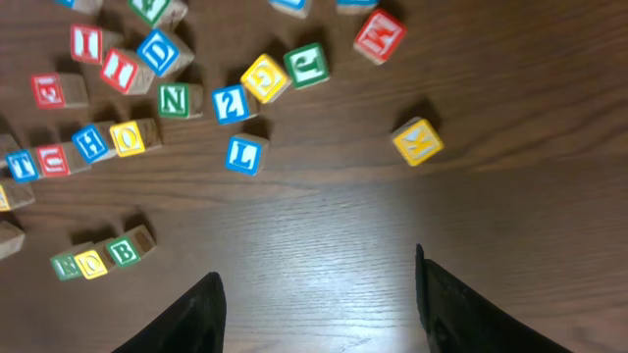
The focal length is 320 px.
Which is further into the scene, the green block at column 123, row 251 or the green-faced block at column 306, row 64? Answer: That's the green block.
Work out how far the yellow block at column 265, row 79 is from the camera's viewpoint. Answer: It's 27.2 centimeters away.
how wide the green-faced block at column 306, row 64 is? Answer: Just about 3.2 centimeters.
Width across the yellow block at column 265, row 79, please. Answer: I'd say 3.3 centimeters.
